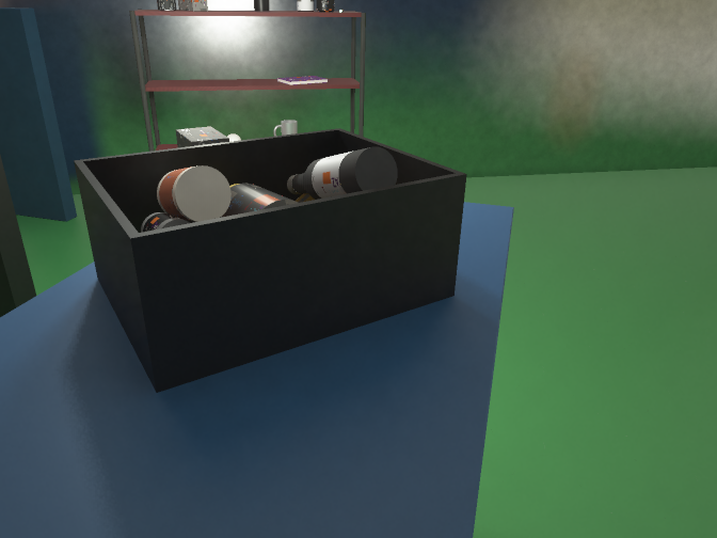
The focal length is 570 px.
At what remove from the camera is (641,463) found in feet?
5.144

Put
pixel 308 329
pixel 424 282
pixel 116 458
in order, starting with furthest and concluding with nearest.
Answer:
pixel 424 282, pixel 308 329, pixel 116 458

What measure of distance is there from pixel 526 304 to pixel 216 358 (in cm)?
195.0

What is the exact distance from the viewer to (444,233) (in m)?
0.720

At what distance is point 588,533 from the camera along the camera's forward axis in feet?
4.467

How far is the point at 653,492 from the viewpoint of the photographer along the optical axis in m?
1.478

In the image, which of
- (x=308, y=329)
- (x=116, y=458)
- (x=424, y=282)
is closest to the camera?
(x=116, y=458)

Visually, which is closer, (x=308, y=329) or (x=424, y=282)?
(x=308, y=329)

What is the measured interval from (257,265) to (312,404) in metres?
0.151

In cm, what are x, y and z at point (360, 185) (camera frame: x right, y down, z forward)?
(0.2, -9.8, 67.0)

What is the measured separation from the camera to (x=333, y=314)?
66.9 centimetres

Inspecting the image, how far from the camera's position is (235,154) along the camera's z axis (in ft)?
2.743

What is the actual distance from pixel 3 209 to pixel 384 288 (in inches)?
56.65

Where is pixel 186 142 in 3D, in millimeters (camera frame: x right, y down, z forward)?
(-277, -203, 914)

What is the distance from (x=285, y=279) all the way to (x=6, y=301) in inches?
59.36

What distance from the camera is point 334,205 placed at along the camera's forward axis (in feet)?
2.007

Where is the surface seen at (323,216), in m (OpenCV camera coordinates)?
(-0.037, -0.056, 0.609)

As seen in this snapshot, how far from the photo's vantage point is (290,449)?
1.675 feet

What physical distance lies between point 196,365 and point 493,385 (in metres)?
1.439

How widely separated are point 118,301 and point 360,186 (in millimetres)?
313

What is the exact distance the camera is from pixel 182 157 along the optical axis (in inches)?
31.32
